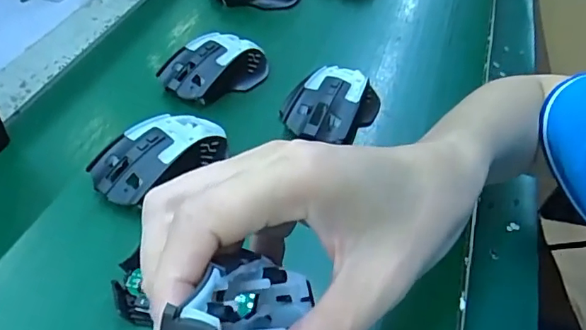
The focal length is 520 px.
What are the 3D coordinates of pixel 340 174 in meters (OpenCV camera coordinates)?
(0.015, 0.003, 0.165)

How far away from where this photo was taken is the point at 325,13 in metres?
0.63

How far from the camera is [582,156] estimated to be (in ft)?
0.99

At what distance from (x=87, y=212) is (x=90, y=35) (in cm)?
25.1

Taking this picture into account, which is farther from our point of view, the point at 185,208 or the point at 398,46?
the point at 398,46

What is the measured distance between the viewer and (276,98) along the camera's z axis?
20.21 inches

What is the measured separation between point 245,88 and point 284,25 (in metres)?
0.13

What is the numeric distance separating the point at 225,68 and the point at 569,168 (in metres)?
0.30

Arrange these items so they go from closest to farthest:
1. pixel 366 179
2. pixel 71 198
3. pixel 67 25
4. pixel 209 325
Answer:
pixel 209 325 → pixel 366 179 → pixel 71 198 → pixel 67 25

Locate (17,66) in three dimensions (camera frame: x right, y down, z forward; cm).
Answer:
(-27.0, -9.7, 51.0)

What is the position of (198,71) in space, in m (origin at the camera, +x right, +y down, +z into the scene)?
(-0.087, -0.086, 0.482)

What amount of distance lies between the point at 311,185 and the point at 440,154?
0.231ft

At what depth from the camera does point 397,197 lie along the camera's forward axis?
0.573ft

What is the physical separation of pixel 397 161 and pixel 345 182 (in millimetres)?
27

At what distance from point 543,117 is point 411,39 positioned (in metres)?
0.29

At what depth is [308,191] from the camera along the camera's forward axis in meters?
0.16

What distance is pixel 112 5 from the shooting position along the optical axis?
60.0cm

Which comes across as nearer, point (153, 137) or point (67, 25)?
point (153, 137)

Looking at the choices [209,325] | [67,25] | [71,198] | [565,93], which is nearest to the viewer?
[209,325]

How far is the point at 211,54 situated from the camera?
0.49 meters

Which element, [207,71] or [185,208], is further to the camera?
[207,71]

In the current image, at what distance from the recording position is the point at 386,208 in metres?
0.17

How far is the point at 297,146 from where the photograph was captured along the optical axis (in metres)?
0.17
